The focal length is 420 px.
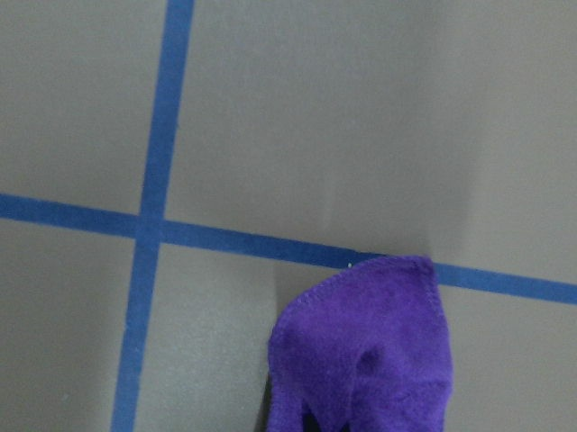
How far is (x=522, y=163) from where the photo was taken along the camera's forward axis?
18.9 cm

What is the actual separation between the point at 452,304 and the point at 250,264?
0.319ft

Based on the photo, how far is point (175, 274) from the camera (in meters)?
0.178

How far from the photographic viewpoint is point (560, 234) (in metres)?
0.197

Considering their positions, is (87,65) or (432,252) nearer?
(87,65)

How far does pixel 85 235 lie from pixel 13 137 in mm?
46

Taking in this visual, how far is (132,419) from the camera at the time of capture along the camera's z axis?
0.612 ft

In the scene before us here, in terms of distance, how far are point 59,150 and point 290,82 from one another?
0.315ft

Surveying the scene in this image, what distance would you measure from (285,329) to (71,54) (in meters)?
0.139

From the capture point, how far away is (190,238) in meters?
0.176

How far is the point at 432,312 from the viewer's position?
187mm

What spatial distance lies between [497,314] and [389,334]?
0.062 m

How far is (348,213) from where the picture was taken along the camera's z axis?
0.183 meters

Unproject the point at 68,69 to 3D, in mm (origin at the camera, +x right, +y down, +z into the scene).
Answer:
(-85, -56, 160)

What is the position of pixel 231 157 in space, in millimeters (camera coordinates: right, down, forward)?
(-24, -24, 173)

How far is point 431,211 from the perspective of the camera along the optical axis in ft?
0.615

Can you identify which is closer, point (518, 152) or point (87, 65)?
point (87, 65)

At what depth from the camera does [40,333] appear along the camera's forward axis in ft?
0.576

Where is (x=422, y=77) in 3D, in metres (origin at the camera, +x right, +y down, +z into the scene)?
(0.056, -0.058, 0.177)

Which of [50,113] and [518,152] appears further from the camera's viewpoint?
[518,152]

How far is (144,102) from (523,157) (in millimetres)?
166
